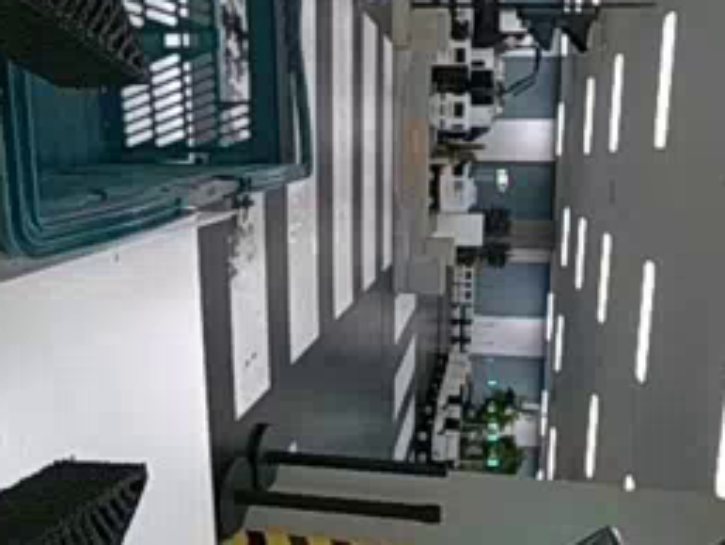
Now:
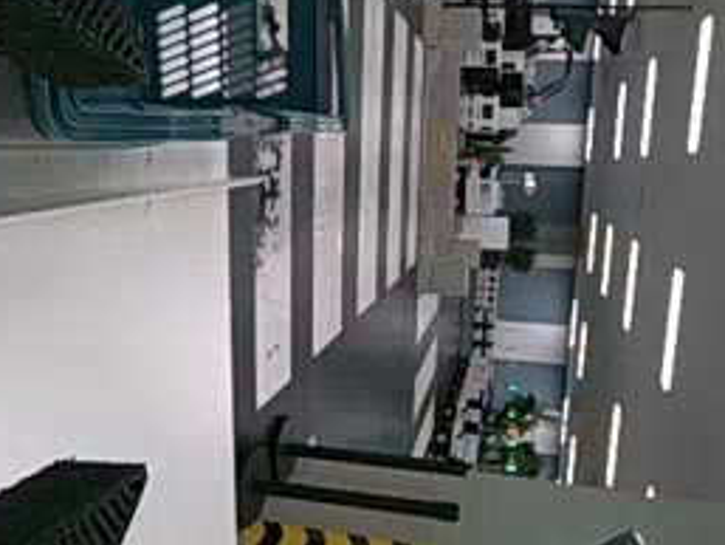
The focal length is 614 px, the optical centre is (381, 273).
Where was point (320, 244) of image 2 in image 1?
[294, 250]
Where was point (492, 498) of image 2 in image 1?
[473, 498]
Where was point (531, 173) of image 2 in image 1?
[504, 169]
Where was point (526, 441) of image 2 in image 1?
[506, 435]
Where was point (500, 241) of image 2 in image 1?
[475, 237]
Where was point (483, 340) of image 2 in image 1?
[461, 336]
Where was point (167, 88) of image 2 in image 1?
[132, 136]
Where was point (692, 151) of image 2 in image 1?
[659, 145]
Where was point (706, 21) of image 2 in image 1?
[669, 18]
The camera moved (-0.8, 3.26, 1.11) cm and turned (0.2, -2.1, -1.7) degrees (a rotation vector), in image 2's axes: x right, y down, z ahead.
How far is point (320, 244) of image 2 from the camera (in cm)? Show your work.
Same point in image 1: (294, 250)
Lens distortion: small
With the camera's turn undone = (294, 250) rotated by (-0.2, 2.1, 1.7) degrees = (318, 250)
Shift in y = 250 − 244 = 6 px, too small to triangulate
Depth by eye ≈ 331.7 cm
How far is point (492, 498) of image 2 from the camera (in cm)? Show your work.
Same point in image 1: (473, 498)
Lens distortion: small
With the camera's turn undone = (473, 498) rotated by (-0.2, 2.1, 1.7) degrees = (489, 505)
Shift in y = 505 − 498 = 7 px, too small to triangulate
Depth by eye ≈ 290.5 cm
